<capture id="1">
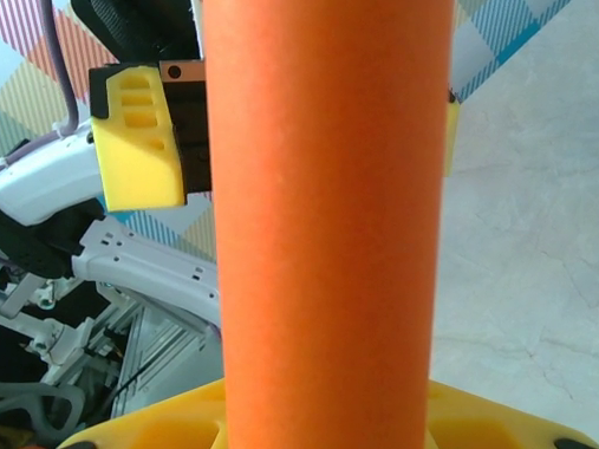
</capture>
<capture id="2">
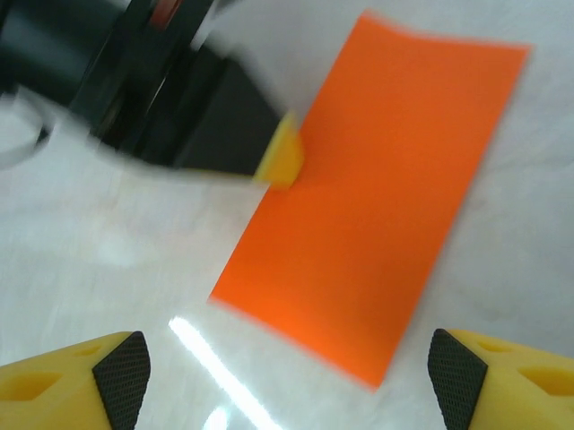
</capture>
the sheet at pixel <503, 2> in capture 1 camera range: 74.4 cm
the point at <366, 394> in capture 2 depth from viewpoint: 17.2 cm
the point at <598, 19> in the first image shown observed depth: 62.6 cm
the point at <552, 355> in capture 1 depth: 40.2 cm
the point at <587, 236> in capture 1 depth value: 44.4 cm
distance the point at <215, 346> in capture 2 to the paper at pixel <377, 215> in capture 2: 11.8 cm
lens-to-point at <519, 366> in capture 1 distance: 41.7 cm
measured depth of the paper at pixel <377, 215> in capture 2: 19.2 cm
